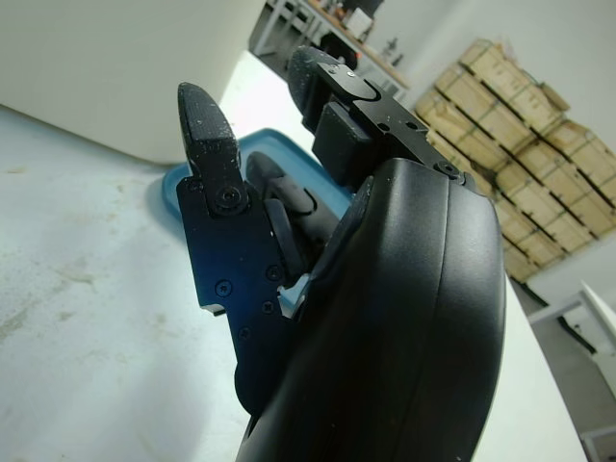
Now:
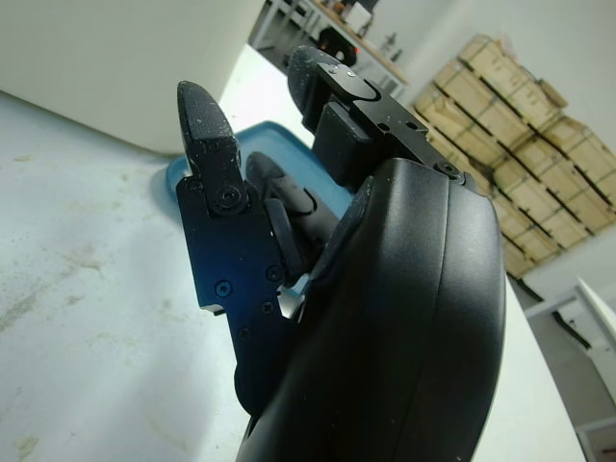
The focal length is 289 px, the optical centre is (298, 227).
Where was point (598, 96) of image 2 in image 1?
[600, 99]
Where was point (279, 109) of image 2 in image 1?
[279, 116]
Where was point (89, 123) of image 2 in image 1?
[85, 133]
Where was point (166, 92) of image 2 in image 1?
[164, 100]
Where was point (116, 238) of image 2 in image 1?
[110, 251]
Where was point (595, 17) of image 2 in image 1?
[596, 21]
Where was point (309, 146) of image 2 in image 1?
[308, 150]
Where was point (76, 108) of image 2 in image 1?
[72, 118]
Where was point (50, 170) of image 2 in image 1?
[44, 182]
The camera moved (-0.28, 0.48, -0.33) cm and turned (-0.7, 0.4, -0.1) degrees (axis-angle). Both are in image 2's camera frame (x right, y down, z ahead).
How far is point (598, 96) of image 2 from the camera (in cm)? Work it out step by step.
Same point in image 1: (600, 99)
Lens distortion: too large to triangulate
Estimated depth ≈ 240.2 cm
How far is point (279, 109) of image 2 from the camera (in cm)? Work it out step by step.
Same point in image 1: (279, 116)
Lens distortion: small
With the camera's turn undone = (279, 116) rotated by (0.7, -0.4, 0.1) degrees = (277, 112)
Disparity in y = 112 - 109 = 3 px, too small to triangulate
Estimated depth ≈ 38.7 cm
